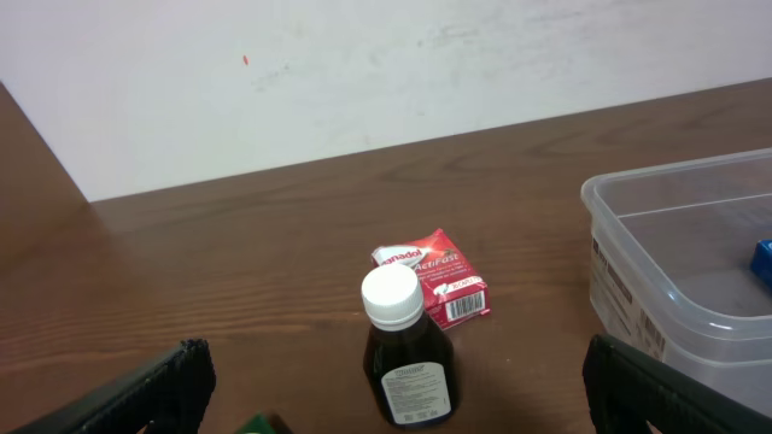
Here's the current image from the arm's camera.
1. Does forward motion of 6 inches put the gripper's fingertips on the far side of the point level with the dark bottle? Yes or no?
Yes.
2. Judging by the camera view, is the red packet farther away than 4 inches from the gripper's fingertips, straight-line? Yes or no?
Yes.
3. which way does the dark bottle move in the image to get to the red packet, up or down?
Up.
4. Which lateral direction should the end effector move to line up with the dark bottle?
Right.
